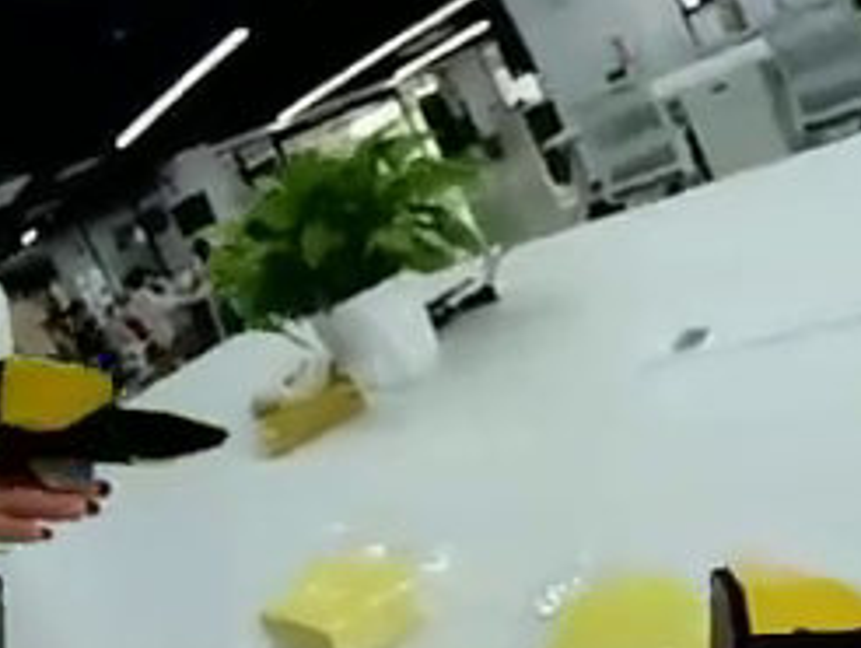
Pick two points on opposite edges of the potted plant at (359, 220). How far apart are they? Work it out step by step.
Real size ≈ 27.1 cm
Edge pixels: (313, 325), (397, 136)
Size in pixels = √((397 − 313)² + (325 − 136)²) = 207 px
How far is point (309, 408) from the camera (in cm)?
89.2
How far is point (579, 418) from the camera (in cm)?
59.6
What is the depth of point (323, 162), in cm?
93.9
